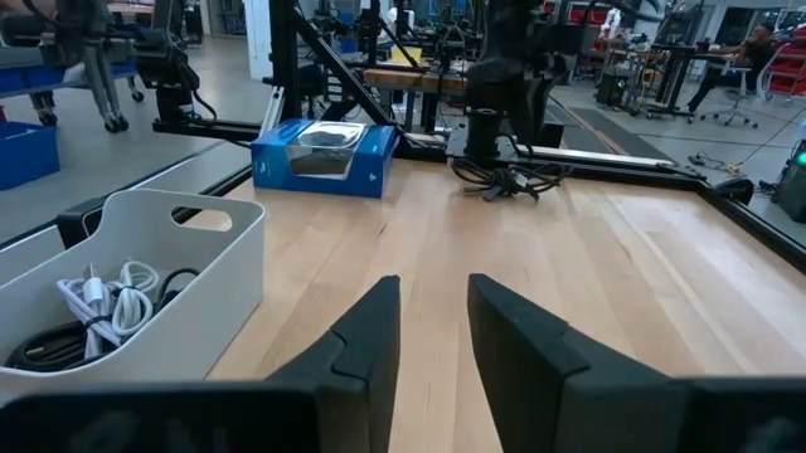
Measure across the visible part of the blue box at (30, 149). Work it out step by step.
Real span ≈ 33.2 cm
Edge pixels: (30, 125), (30, 180)
Span in pixels = 180 - 125 = 55 px
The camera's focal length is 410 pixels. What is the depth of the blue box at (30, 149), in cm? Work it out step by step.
Distance = focal length * real span / span in pixels = 410 * 33.2 / 55 = 247.5 cm
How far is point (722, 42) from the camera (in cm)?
440.3
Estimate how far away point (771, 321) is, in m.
0.383
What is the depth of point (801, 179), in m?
2.690
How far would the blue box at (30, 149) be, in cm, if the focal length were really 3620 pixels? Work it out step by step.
Distance = focal length * real span / span in pixels = 3620 * 33.2 / 55 = 2185.2 cm
